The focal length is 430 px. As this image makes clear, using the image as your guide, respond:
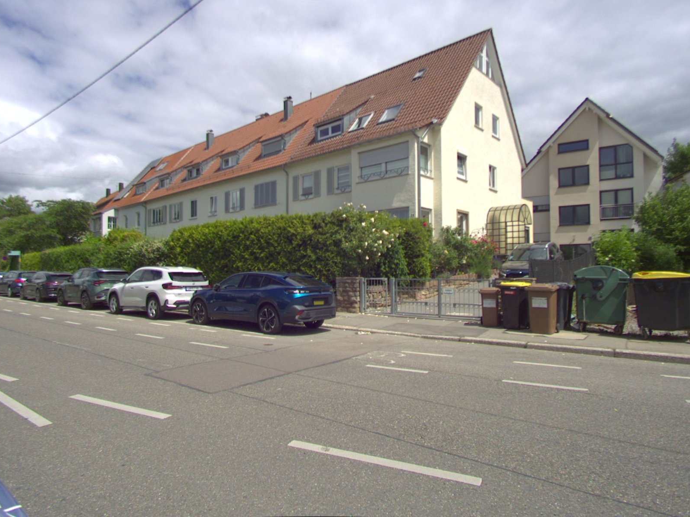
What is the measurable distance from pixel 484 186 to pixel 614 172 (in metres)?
13.8

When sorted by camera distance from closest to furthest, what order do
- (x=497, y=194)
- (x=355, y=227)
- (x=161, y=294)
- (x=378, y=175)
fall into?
(x=161, y=294)
(x=355, y=227)
(x=378, y=175)
(x=497, y=194)

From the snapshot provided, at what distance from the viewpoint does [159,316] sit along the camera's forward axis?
42.2ft

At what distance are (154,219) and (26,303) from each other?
19840 millimetres

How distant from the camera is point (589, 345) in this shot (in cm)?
837

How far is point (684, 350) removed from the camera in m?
7.83

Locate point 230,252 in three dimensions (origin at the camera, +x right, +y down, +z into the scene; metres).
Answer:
(-4.59, -0.23, 16.91)

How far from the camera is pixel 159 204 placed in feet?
123

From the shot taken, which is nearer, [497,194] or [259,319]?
[259,319]

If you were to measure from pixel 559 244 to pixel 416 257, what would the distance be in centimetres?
2027

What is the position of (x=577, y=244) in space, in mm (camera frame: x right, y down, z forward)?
(16387, -998, 31557)

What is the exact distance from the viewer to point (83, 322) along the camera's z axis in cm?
1214

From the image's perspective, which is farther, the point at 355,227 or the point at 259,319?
the point at 355,227

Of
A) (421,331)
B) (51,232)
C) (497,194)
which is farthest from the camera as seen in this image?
(51,232)

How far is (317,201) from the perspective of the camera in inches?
978

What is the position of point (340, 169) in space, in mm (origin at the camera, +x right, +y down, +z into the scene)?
(-306, -4802, 24027)

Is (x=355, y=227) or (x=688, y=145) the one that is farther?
(x=688, y=145)

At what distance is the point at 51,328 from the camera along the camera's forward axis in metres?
10.7

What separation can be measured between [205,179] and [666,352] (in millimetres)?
30990

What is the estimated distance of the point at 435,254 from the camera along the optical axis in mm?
17456

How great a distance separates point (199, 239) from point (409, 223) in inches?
339

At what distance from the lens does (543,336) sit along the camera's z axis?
9312mm

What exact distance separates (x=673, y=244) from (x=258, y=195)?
23.9 metres
